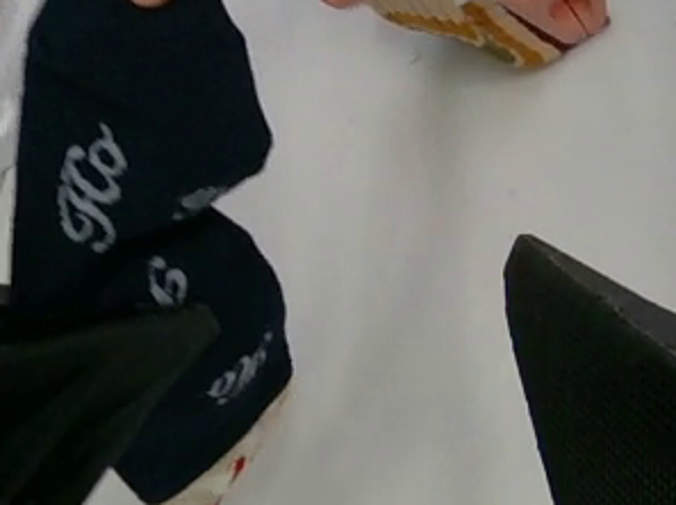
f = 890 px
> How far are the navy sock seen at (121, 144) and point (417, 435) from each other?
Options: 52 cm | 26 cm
26 cm
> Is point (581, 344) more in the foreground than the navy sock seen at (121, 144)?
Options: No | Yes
Yes
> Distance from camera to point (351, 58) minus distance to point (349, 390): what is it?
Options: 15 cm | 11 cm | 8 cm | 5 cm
11 cm
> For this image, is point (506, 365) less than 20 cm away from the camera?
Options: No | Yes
No
